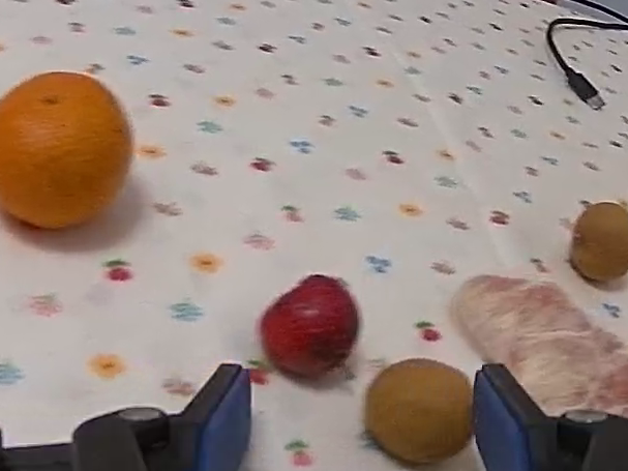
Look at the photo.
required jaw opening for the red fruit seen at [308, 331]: 0.025 m
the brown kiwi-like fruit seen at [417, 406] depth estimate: 0.171 m
